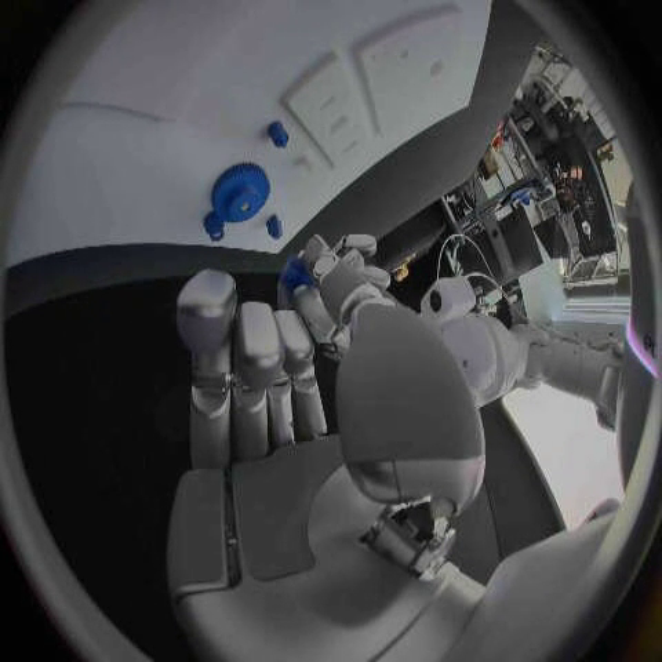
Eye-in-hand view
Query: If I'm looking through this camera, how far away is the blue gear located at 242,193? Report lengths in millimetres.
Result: 144 mm
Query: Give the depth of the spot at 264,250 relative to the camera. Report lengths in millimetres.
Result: 295 mm
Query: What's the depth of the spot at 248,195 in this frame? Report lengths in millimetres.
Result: 149 mm
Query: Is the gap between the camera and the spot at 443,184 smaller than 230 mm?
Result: no
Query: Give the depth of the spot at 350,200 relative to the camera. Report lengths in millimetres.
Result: 305 mm
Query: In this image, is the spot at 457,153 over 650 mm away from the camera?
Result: no
